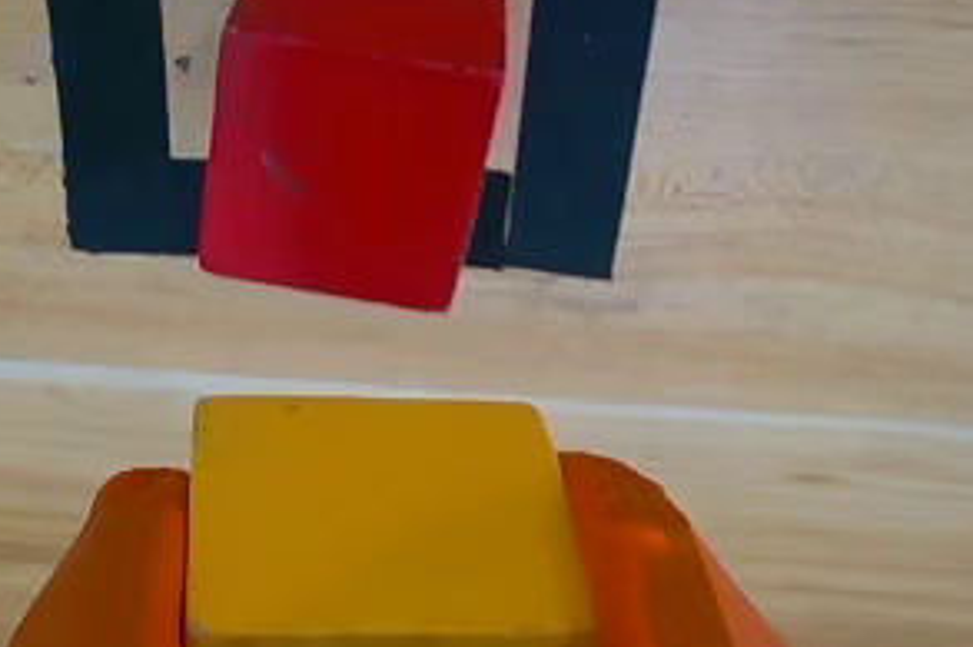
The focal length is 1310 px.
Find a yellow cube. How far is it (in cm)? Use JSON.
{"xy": [390, 605], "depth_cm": 12.2}
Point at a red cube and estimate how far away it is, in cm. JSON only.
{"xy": [360, 81], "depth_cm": 17.9}
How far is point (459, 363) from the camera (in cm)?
25.4
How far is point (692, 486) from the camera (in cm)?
26.5
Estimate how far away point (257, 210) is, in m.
0.19
